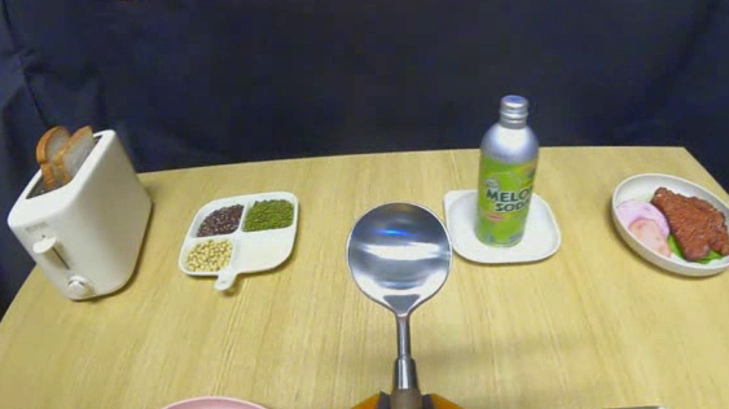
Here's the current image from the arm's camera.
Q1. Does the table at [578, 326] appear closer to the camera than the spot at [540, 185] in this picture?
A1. Yes.

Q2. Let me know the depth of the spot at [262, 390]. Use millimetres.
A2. Approximately 367 millimetres.

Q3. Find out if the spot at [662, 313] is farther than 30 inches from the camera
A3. No.

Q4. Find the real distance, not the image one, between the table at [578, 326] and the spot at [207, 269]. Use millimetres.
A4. Approximately 432 millimetres.

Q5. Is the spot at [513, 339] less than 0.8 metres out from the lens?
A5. Yes.

